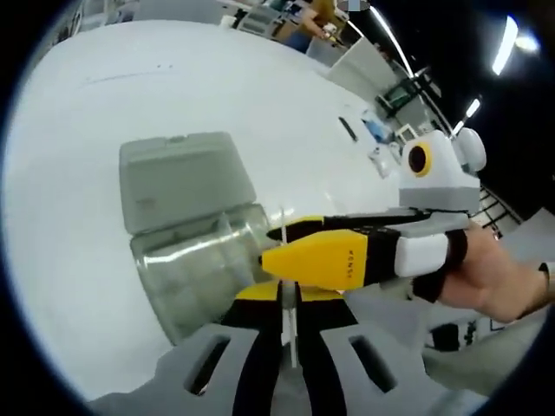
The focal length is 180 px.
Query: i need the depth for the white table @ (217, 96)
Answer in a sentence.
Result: From where the picture was taken, the white table @ (217, 96) is about 33 cm away.
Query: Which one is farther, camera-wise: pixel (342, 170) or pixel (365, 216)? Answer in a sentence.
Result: Comparing how far pixel (342, 170) and pixel (365, 216) are from the camera, the farther is pixel (342, 170).
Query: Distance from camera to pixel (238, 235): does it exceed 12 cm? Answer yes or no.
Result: yes
